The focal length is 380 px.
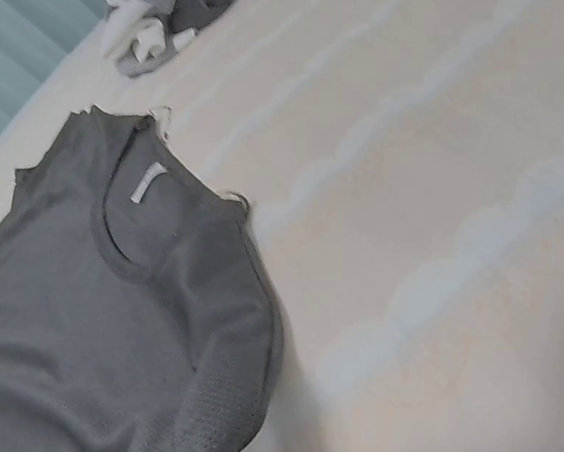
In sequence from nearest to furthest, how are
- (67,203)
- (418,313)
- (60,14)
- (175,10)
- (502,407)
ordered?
(502,407)
(418,313)
(67,203)
(175,10)
(60,14)

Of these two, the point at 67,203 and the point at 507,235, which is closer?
the point at 507,235

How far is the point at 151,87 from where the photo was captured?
14.35 inches

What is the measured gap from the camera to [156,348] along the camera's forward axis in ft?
0.503

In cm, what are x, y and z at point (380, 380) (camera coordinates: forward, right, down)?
(10.8, 3.1, 4.5)

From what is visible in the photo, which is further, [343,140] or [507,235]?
[343,140]

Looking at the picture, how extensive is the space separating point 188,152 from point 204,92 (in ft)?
0.227

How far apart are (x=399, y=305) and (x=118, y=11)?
1.379 feet

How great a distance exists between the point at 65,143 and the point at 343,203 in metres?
0.348

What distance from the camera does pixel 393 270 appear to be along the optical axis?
0.128 metres

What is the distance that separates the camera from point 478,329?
104mm

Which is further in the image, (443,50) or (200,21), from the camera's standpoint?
(200,21)

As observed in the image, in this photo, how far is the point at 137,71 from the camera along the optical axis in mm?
404

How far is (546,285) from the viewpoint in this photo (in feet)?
0.331

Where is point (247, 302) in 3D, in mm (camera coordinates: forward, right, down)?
(135, -12, 27)

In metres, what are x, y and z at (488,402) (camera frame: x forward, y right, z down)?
(0.092, 0.058, 0.044)

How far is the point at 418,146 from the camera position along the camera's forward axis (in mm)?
154

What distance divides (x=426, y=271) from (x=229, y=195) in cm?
11.0

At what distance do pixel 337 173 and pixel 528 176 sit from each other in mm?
75

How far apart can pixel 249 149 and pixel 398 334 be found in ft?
0.442

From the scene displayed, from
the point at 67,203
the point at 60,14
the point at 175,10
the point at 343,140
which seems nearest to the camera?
the point at 343,140

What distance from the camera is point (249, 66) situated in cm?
27.4

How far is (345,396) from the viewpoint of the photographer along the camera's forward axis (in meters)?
0.110
